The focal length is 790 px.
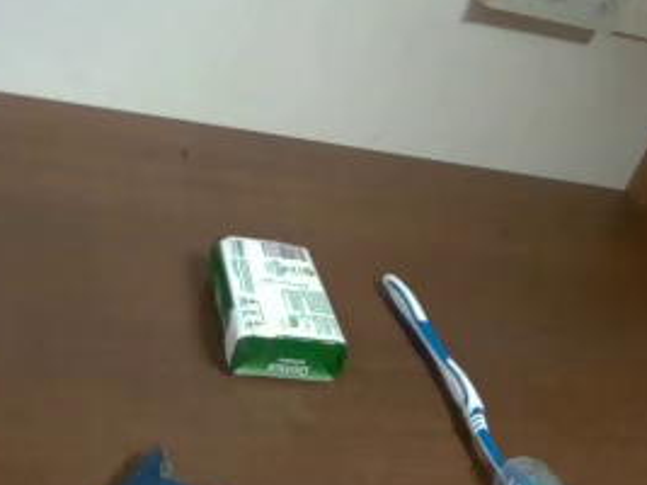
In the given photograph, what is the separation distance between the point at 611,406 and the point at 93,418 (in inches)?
11.54

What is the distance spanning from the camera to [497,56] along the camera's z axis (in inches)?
26.68

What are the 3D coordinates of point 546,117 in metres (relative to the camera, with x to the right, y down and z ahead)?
(0.201, -0.114, 0.725)

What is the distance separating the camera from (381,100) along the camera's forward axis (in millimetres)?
670

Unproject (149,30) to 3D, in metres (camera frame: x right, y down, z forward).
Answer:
(-0.133, -0.161, 0.584)

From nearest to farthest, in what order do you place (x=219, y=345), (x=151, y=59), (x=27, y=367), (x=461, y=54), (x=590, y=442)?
1. (x=27, y=367)
2. (x=219, y=345)
3. (x=590, y=442)
4. (x=151, y=59)
5. (x=461, y=54)

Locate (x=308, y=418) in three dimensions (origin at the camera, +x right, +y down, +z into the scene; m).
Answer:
(-0.008, 0.083, 0.376)

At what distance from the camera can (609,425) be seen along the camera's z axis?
446 mm

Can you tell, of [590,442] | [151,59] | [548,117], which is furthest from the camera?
[548,117]

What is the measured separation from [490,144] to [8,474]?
539 millimetres

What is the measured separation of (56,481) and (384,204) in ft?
1.185

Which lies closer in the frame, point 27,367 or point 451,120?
point 27,367

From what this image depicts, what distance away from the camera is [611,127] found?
2.469 feet

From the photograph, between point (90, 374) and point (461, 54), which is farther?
point (461, 54)

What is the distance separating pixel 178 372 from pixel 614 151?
0.546 meters

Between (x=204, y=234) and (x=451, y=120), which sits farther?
(x=451, y=120)

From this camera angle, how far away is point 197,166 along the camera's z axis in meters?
0.567

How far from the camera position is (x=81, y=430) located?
0.325 metres

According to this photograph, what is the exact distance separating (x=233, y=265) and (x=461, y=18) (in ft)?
1.126

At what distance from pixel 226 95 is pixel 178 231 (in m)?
0.186

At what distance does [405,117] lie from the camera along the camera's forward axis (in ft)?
2.255

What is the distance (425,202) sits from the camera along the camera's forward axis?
0.630 meters

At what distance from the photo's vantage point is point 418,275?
0.527 metres
